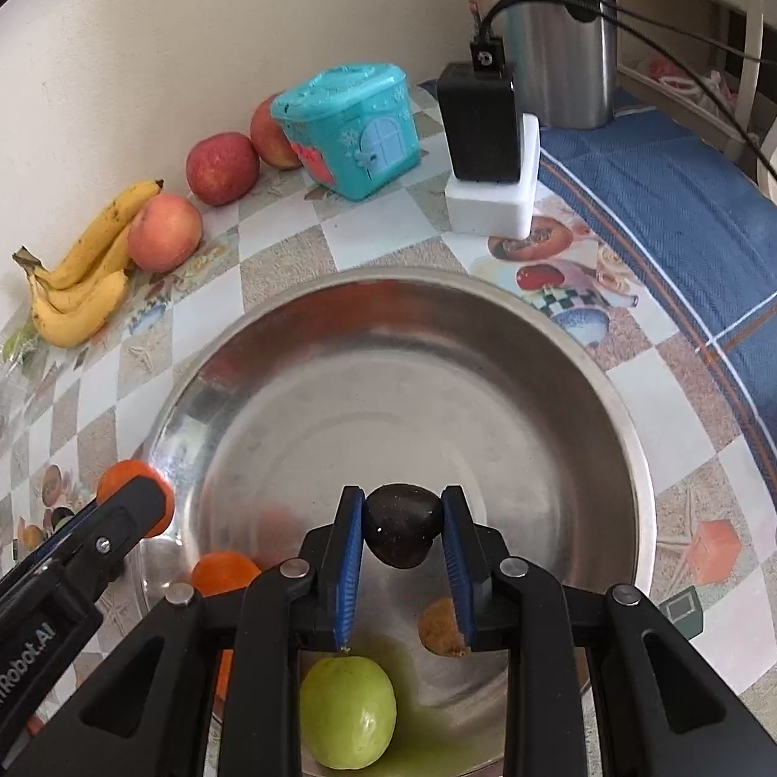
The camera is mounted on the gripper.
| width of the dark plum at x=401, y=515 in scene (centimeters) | 2.4 |
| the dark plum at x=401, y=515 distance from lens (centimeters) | 11.1 |
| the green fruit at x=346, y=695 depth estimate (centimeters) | 10.6 |
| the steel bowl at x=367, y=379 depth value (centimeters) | 18.8 |
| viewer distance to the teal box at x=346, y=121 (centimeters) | 18.6 |
